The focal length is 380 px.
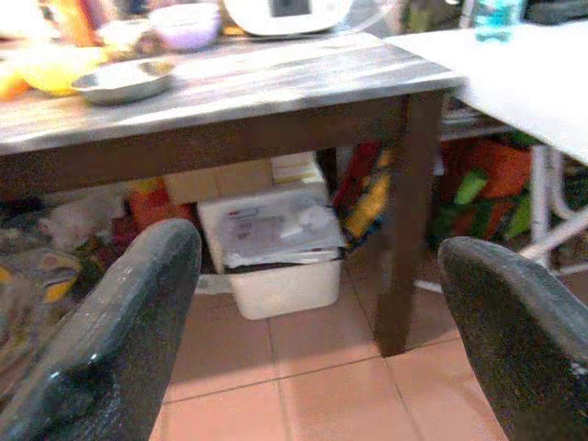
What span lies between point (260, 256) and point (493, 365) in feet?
2.758

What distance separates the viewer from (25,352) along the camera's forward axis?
1.012m

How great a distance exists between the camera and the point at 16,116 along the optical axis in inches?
20.65

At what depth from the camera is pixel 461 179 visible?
3.415 ft

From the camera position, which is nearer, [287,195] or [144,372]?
[144,372]

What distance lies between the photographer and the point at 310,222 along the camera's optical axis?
963mm

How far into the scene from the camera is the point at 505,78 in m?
0.474

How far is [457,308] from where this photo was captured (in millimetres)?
94

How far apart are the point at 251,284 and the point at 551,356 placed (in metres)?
0.918

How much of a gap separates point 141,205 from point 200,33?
52.2 centimetres

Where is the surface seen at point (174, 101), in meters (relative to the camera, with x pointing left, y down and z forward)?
(0.170, -0.162, 0.512)

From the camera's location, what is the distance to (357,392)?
34.41 inches

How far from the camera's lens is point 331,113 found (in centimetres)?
51.3

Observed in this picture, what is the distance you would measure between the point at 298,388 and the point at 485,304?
89.9 centimetres

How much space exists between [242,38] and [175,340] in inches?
33.73

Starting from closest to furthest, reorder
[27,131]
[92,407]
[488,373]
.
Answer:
[92,407], [488,373], [27,131]

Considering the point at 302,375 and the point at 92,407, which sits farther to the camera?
the point at 302,375

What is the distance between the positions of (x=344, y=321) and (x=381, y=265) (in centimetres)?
29.5

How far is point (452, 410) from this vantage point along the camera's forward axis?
83.2 cm

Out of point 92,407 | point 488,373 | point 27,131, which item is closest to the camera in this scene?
point 92,407

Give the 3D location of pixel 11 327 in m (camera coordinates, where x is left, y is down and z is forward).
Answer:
(0.734, 0.276, 0.952)

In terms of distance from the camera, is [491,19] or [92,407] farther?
[491,19]

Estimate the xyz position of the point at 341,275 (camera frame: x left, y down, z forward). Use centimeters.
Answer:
(-13.4, 17.3, 116.8)
